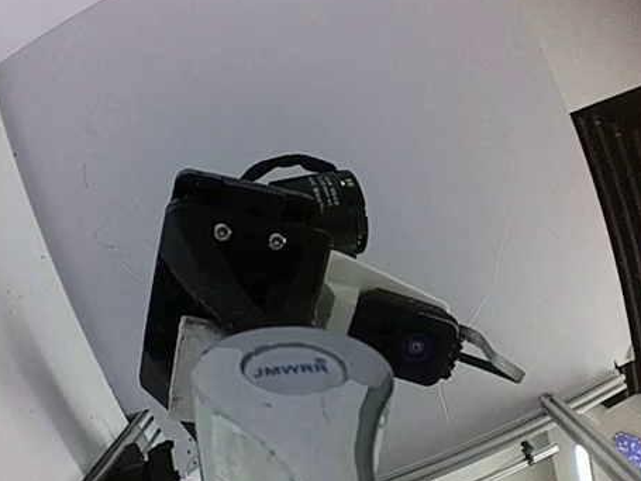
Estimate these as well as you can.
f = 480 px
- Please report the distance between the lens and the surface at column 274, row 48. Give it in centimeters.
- 77 centimeters or so.
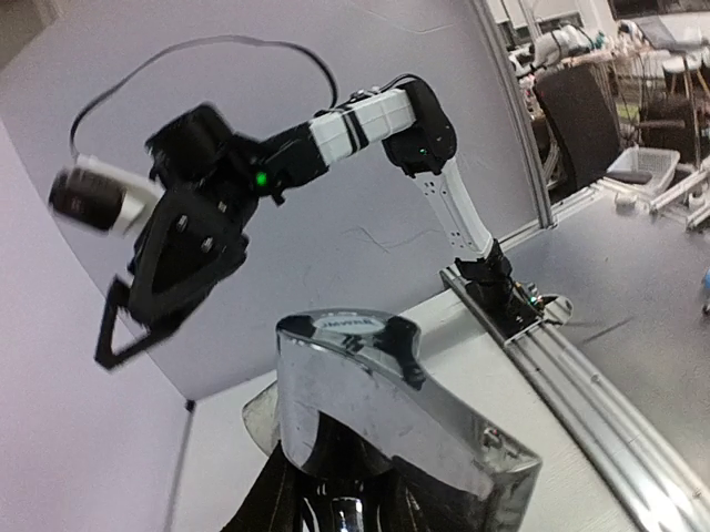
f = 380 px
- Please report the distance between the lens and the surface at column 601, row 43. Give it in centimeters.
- 198 centimeters or so.
